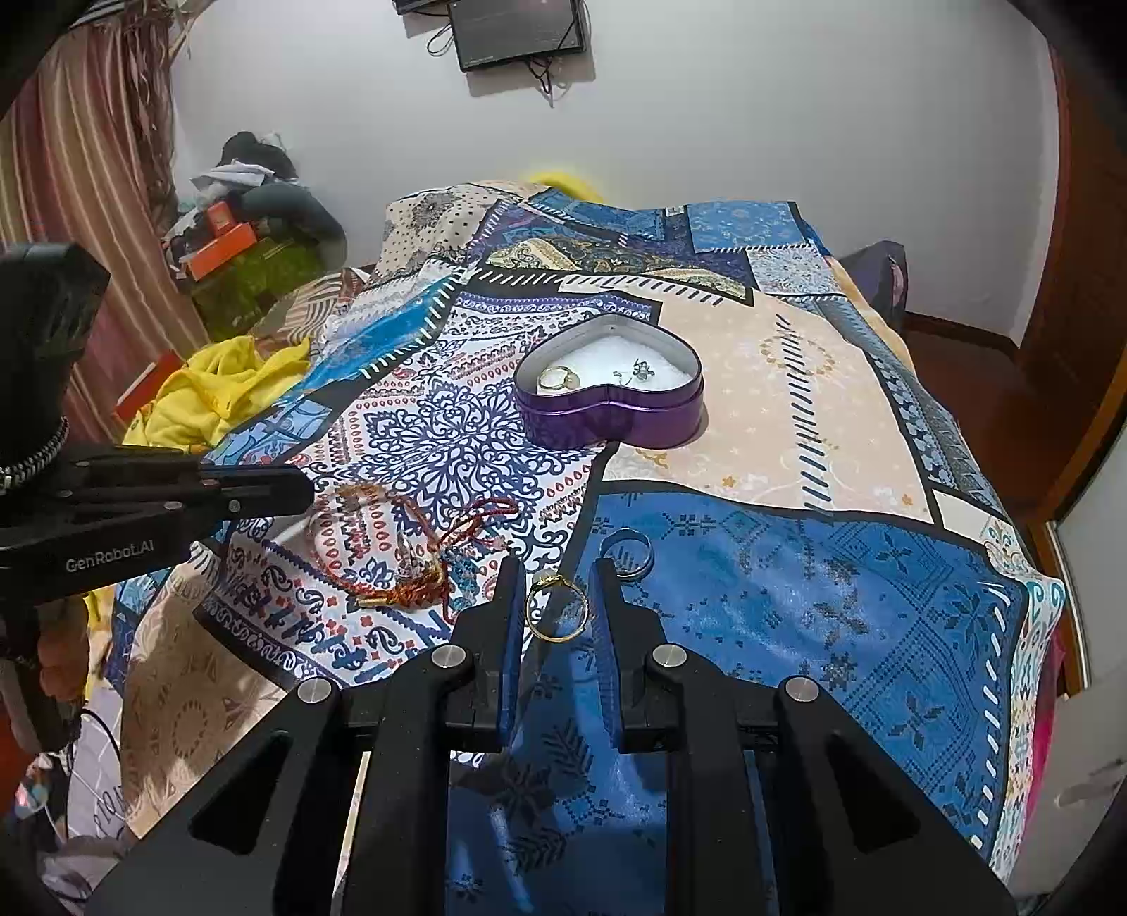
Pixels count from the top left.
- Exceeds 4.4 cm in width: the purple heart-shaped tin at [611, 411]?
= Yes
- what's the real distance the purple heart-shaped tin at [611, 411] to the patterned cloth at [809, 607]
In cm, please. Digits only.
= 13.3
